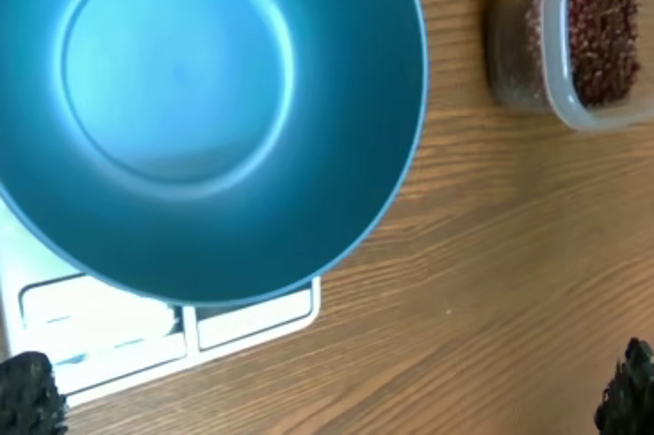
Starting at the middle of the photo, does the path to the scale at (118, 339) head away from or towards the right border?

away from

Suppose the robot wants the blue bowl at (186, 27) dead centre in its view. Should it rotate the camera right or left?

left

